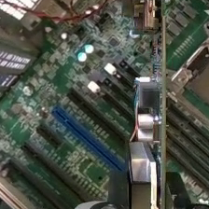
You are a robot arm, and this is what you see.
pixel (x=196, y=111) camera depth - 0.314 metres
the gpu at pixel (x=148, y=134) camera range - 0.154 metres
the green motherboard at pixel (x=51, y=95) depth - 0.329 metres
